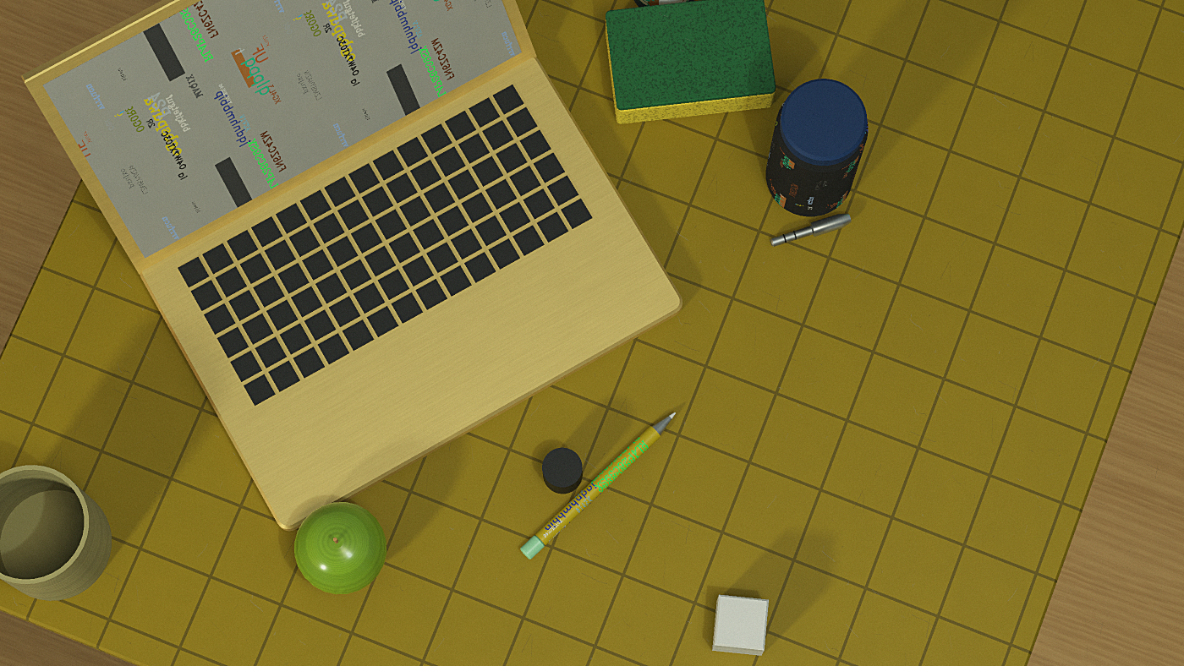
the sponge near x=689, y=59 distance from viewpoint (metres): 1.81
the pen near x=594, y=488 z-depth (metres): 1.77
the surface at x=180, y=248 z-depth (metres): 1.81
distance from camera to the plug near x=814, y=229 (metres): 1.81
